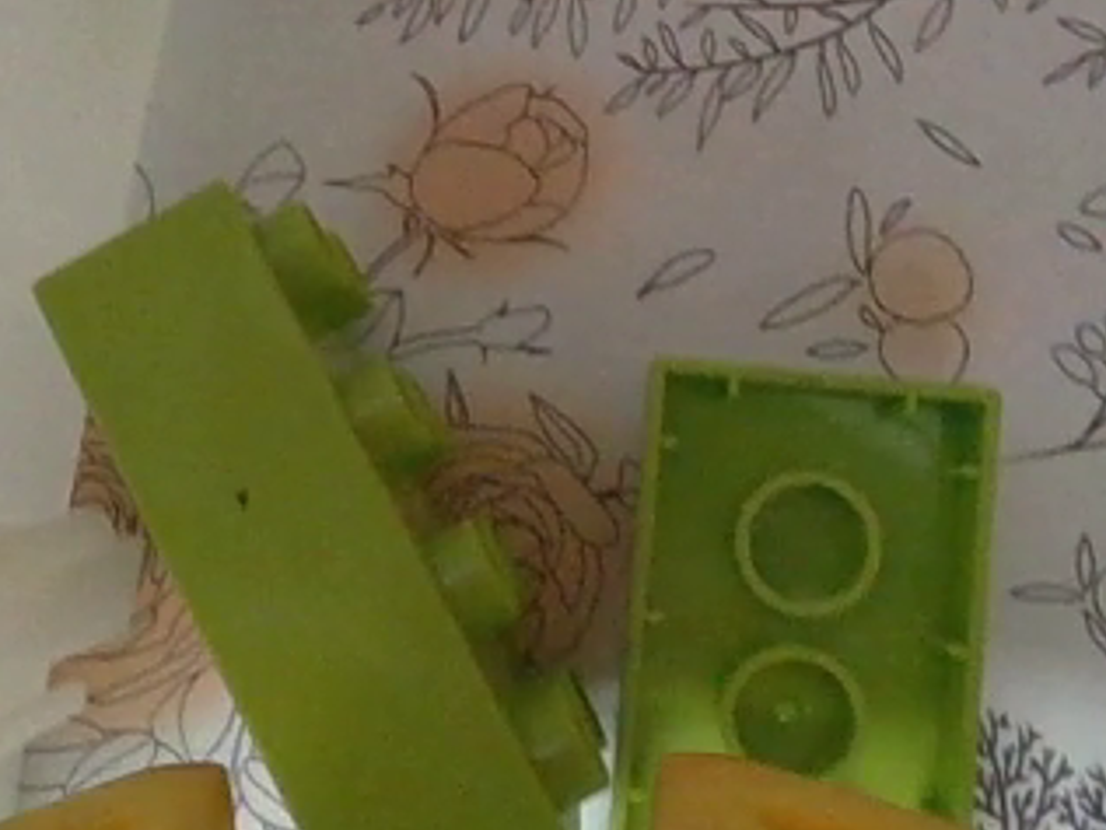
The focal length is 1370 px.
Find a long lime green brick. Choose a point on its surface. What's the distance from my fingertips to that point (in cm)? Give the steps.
Where the fingertips would meet: at (444, 824), depth: about 9.3 cm
Long lime green brick: at (435, 761), depth: about 10.8 cm
Forward = object depth - fingertip depth = 10.8 - 9.3 = 1.5 cm
Right of the fingertips: about 0.0 cm
Down from the fingertips: about 0.0 cm
Total distance = sqrt(forward^2 + right^2 + down^2) = sqrt(1.5^2 + 0.0^2 + 0.0^2) = 1.5 cm
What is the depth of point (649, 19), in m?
0.14
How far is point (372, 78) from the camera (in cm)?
14.8
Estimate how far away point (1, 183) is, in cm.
11.2
